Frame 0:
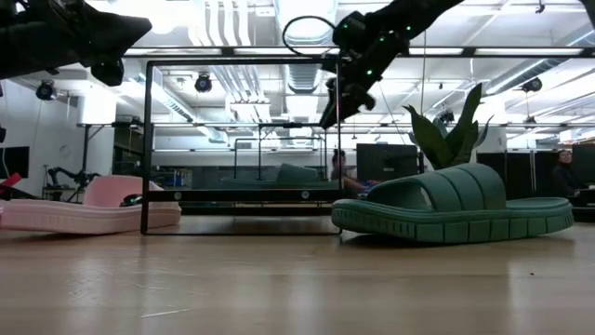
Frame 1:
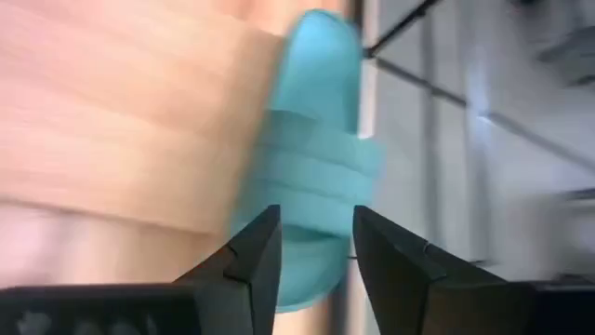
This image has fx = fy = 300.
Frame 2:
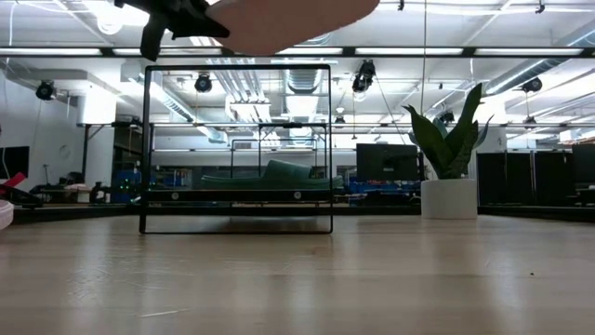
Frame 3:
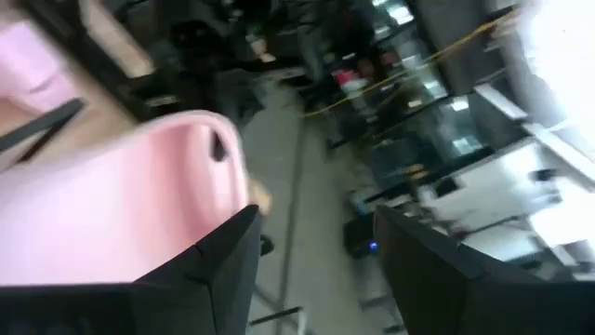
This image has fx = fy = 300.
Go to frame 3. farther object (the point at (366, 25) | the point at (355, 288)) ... The point at (366, 25).
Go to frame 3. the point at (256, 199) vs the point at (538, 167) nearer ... The point at (256, 199).
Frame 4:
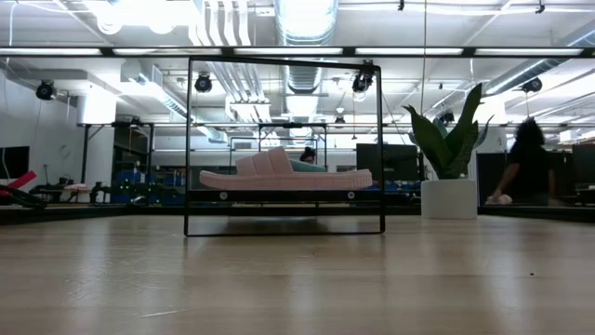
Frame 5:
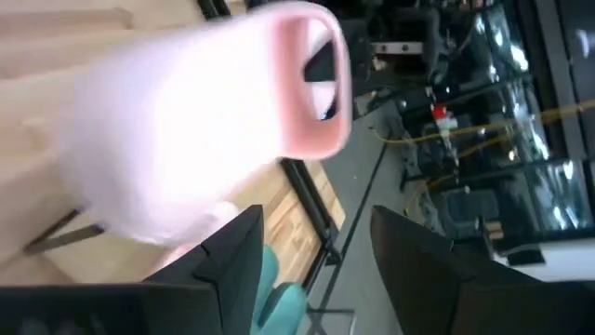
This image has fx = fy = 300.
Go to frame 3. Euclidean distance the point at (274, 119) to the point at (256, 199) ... 281.3 centimeters.
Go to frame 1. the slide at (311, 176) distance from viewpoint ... 20.6 centimeters.
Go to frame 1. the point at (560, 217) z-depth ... 209.8 centimeters.
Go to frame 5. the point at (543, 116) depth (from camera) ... 384.1 centimeters.
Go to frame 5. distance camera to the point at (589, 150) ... 376.4 centimeters.
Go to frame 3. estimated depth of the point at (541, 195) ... 347.6 centimeters.
